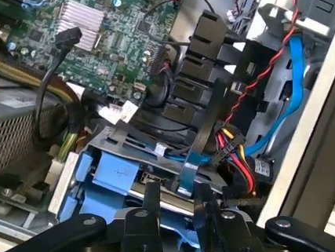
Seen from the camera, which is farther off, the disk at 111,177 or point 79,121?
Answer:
point 79,121
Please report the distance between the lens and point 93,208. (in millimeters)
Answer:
213 millimeters
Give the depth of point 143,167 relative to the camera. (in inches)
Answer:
8.7 inches
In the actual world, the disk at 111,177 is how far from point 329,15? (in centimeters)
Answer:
22.4 centimeters
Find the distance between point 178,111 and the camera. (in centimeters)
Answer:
27.2 centimeters
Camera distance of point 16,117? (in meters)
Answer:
0.224 meters
